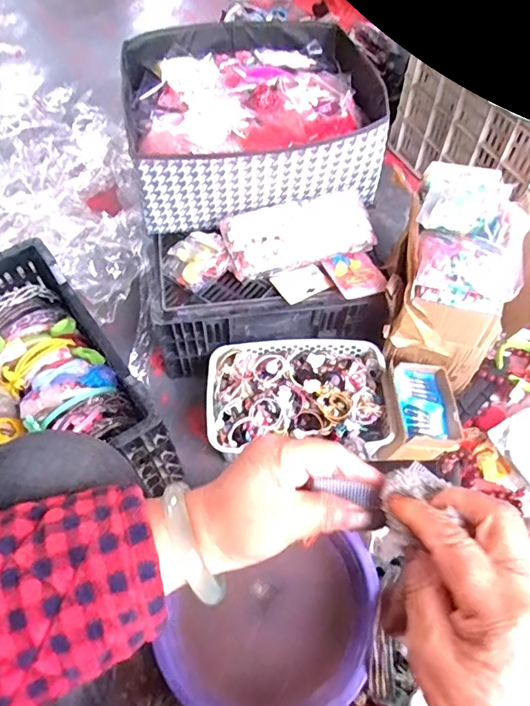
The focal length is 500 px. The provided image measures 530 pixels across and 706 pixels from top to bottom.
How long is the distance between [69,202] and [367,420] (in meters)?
0.741

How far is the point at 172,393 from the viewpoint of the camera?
915mm

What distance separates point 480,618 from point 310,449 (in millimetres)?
118

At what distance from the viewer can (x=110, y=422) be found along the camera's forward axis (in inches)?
28.77

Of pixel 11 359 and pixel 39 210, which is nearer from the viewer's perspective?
pixel 11 359

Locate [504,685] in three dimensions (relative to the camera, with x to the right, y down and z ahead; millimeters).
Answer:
(106, 147, 219)

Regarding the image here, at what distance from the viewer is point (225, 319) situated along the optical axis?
817 millimetres

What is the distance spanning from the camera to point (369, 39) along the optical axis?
1469 mm

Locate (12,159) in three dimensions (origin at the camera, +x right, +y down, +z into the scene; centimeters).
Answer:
(-54.9, -42.0, 107.8)

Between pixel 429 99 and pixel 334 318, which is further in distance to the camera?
pixel 429 99

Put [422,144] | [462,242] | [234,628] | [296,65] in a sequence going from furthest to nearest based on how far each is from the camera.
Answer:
[422,144], [296,65], [234,628], [462,242]

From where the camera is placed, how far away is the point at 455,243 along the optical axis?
709mm

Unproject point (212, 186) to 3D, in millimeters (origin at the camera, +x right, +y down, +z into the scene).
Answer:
(-81, -255, 760)

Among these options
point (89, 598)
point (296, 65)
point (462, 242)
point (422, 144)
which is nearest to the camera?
point (89, 598)

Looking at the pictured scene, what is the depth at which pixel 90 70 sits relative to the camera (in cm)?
159.4

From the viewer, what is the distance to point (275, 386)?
2.650 feet

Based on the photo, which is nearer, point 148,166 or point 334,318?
point 148,166

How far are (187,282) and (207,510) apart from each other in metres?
0.542

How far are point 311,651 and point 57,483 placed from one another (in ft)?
2.006

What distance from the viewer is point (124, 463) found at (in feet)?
1.331

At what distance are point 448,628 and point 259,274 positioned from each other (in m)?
0.625

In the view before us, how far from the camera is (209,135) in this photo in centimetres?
75.9

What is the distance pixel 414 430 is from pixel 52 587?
0.606m
